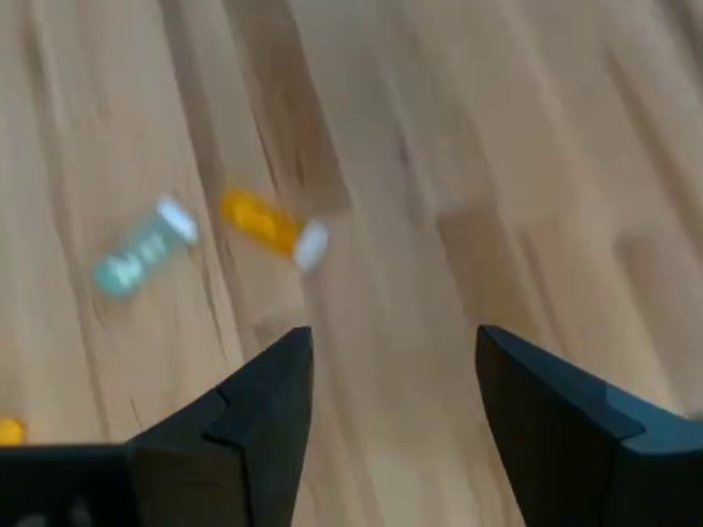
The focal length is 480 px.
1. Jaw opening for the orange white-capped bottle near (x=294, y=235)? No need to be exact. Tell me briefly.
roughly 2 cm
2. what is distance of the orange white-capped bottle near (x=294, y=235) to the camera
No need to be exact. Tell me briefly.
Roughly 28 cm.
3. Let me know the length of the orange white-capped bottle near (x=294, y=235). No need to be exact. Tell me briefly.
Estimated 7 cm.
